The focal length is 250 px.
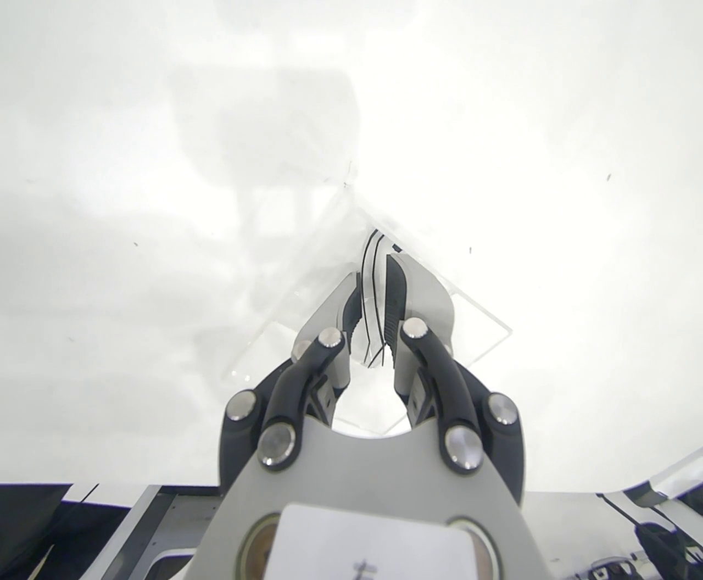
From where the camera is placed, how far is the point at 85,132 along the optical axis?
9.2 cm

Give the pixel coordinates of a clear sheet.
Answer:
[474, 330]

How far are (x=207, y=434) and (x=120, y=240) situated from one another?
0.501ft

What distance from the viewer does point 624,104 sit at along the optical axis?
11.1cm

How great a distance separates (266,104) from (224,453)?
0.115 m

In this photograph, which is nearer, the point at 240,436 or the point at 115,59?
the point at 240,436

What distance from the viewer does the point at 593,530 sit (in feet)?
7.952

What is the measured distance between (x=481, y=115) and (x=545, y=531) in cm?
377.1

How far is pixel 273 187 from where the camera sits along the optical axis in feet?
0.357

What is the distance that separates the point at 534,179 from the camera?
0.122m

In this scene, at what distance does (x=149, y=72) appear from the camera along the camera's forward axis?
0.284 feet

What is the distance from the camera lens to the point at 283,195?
0.364 feet

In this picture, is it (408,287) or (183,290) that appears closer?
(408,287)

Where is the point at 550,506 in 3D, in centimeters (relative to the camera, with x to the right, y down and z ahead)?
(152.3, 202.2, 210.1)

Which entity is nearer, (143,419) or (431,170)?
(431,170)

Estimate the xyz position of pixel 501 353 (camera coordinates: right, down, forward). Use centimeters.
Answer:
(9.6, 6.1, 18.1)

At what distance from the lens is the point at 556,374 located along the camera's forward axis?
20.1cm

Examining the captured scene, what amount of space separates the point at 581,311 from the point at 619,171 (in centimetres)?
9.3
